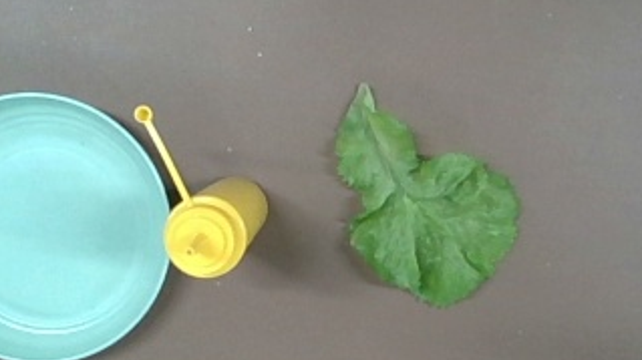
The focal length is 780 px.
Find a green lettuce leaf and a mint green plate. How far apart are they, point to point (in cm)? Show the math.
Green lettuce leaf: at (435, 226), depth ≈ 57.2 cm
Mint green plate: at (33, 204), depth ≈ 57.6 cm
Gap across the image ≈ 29.8 cm
Depth gap = 57.6 − 57.2 = 0.4 cm
Distance = √(gap across the image² + depth gap²) = √(29.8² + 0.4²) = 29.8 cm
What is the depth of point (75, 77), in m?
0.577
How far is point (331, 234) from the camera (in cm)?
58.7
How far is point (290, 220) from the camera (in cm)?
58.6
